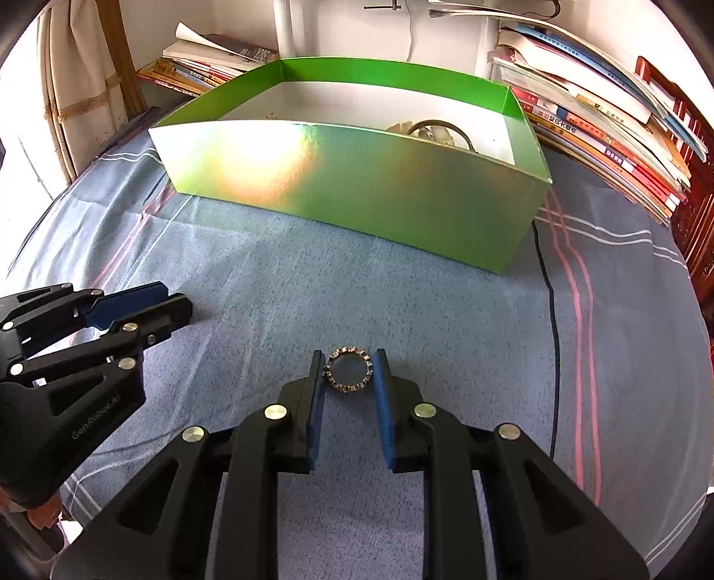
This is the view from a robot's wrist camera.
Am I right that the spot at <125, 246> is closer to the camera than the spot at <420, 298>, or not?
(a) No
(b) Yes
a
Estimate the camera's range to the spot at <439, 316>.
(a) 0.31 m
(b) 0.14 m
b
does the spot at <308, 66> sit further than 0.4 m away from the lens
(a) No
(b) Yes
a
Estimate how far from the lens the spot at <544, 433> is.
(a) 0.03 m
(b) 0.06 m
(c) 0.10 m
c
From where the camera stands, is the spot at <355, 336> or the spot at <299, 233> closer?
(a) the spot at <299, 233>
(b) the spot at <355, 336>
b
how far is the spot at <439, 316> from the spot at <355, 336> in real life
(a) 0.02 m
(b) 0.09 m
(c) 0.05 m
(d) 0.18 m
c
